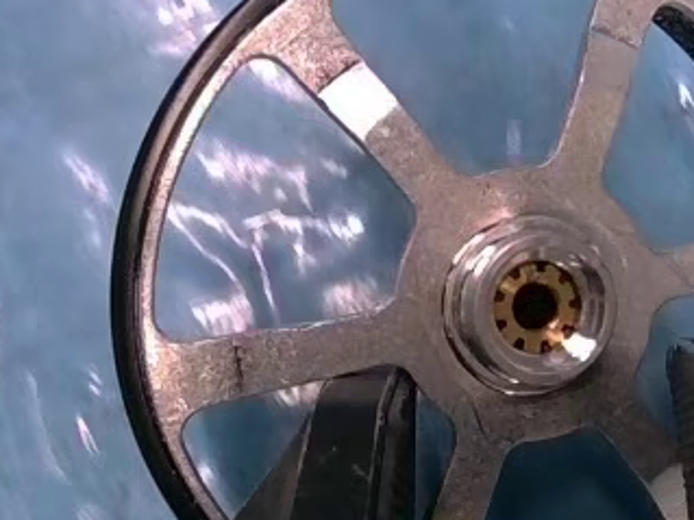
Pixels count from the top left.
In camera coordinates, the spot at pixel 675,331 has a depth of 11.2 cm.
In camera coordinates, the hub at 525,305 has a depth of 9.3 cm.
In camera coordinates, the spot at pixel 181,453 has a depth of 9.3 cm.
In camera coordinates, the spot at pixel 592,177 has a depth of 9.4 cm.
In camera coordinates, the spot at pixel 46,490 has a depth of 11.8 cm.
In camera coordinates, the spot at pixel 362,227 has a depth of 12.7 cm.
